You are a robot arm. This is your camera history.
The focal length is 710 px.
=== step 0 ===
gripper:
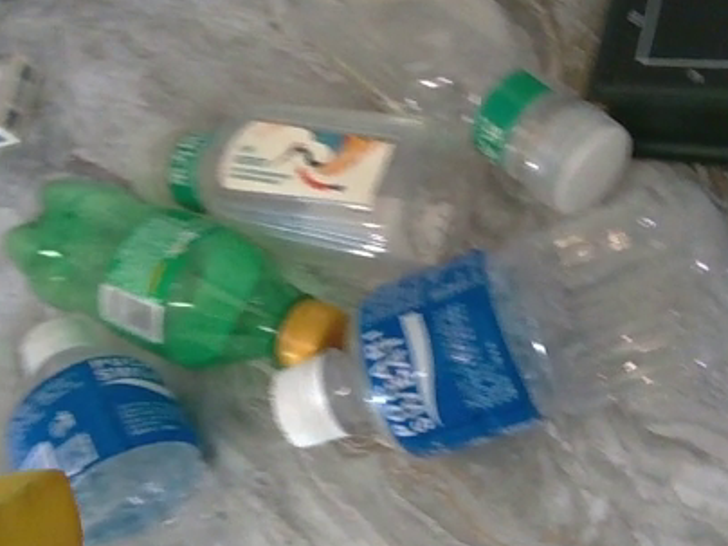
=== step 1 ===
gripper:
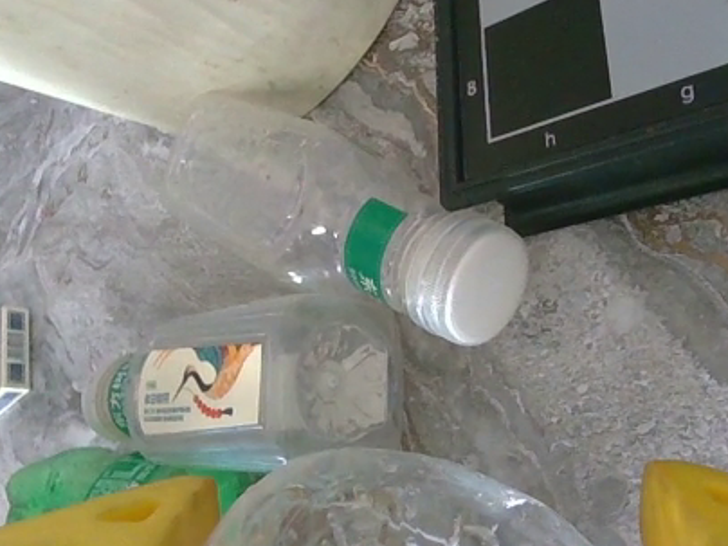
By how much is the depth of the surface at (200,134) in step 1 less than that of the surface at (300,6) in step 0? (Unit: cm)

11.3

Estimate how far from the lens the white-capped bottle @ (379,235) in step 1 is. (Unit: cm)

22.5

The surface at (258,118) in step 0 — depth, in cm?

29.6

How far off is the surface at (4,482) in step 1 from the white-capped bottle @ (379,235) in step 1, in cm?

37.3

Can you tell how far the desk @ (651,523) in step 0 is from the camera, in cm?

22.9

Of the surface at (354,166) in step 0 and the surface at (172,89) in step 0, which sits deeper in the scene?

surface at (172,89) in step 0

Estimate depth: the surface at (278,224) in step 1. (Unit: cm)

25.1

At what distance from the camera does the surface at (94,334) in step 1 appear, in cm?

43.5

